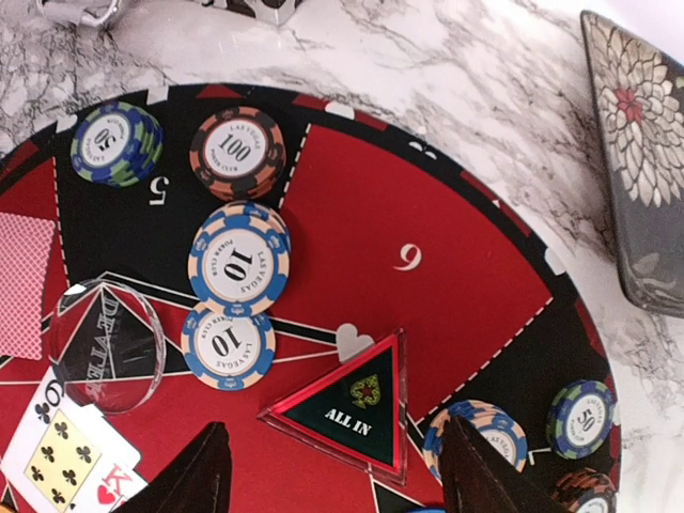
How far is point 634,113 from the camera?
174 millimetres

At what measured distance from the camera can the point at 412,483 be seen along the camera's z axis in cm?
13.9

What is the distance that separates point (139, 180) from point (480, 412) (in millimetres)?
183

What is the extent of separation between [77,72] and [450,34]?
0.224 m

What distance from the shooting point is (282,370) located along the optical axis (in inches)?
5.72

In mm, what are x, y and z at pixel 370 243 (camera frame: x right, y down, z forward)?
(16, -5, 156)

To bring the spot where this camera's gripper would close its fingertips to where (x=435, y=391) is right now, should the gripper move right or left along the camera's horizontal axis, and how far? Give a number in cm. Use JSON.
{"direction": "right", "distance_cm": 4.3}

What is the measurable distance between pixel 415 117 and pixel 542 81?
0.307 feet

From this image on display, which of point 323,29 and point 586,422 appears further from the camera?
point 323,29

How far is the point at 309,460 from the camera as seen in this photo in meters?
0.139

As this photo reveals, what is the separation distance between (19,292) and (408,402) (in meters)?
0.199

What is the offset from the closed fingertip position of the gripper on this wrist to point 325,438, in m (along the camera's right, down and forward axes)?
(-0.004, 0.023, 0.044)

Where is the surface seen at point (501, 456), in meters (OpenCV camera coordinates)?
(0.038, 0.046, 0.069)

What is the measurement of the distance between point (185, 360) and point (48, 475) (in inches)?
4.35

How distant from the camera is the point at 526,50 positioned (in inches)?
7.28

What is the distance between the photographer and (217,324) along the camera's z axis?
0.472ft

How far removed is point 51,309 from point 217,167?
10.9cm

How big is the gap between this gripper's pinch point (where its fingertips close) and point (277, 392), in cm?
5.6

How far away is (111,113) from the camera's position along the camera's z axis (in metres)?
0.143

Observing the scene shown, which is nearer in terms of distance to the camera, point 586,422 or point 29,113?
point 586,422

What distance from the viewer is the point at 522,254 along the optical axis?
0.522 feet

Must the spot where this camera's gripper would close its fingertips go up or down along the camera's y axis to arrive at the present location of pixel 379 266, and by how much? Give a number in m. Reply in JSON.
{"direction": "up", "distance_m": 0.046}

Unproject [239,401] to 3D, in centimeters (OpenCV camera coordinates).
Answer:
(-3.9, 6.1, 14.2)

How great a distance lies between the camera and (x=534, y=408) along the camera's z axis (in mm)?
147

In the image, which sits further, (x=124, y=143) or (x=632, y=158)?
(x=632, y=158)
